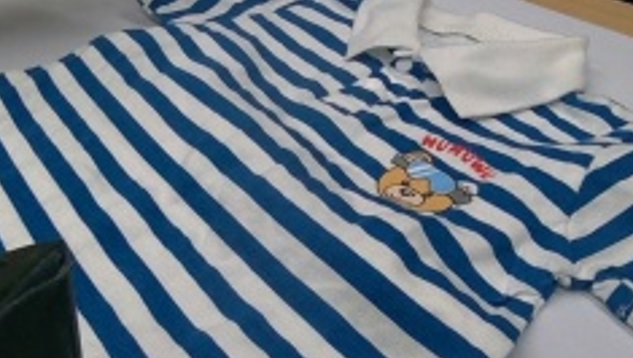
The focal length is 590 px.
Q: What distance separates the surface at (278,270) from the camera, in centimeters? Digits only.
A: 19.4
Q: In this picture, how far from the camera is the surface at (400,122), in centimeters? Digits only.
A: 26.9
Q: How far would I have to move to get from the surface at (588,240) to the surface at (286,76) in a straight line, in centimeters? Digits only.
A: 16.9
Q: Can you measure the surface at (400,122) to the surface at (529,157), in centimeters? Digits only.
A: 5.9
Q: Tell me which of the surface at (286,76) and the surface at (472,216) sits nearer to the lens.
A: surface at (472,216)
